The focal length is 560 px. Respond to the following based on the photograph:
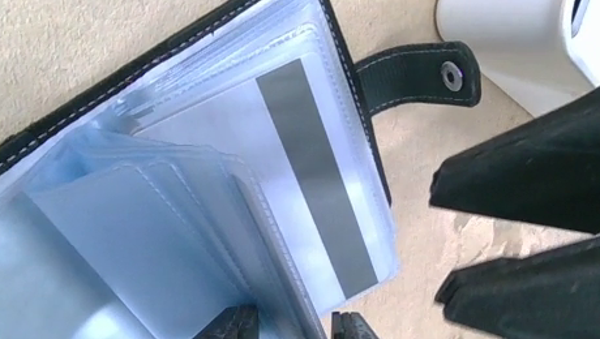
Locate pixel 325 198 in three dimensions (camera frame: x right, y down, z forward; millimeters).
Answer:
(8, 9, 170)

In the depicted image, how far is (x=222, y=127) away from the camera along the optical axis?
5.85 inches

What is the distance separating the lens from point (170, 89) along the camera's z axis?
0.475 ft

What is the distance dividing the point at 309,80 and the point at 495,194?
2.37 inches

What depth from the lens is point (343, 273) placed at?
0.608ft

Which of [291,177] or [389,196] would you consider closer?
[291,177]

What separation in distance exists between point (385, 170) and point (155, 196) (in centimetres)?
12.5

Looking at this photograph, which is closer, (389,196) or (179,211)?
(179,211)

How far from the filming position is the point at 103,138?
0.140 meters

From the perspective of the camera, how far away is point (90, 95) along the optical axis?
0.482 ft

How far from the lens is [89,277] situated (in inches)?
5.66

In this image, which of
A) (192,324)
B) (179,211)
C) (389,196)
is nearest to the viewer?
(179,211)

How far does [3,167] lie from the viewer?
134 mm

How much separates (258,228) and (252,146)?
0.031 meters

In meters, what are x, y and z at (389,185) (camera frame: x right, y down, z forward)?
(0.037, 0.007, 0.235)

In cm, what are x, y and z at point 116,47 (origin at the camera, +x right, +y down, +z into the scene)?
(-4.7, -3.1, 15.1)

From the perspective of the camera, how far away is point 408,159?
0.240 meters

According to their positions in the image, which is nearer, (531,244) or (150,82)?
(150,82)

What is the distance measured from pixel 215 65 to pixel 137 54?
0.023 meters

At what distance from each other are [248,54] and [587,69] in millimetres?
124

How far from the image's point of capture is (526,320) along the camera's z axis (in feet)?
0.394

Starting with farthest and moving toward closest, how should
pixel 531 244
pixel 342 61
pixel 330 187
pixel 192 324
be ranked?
pixel 531 244 → pixel 342 61 → pixel 330 187 → pixel 192 324

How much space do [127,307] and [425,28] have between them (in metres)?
0.156
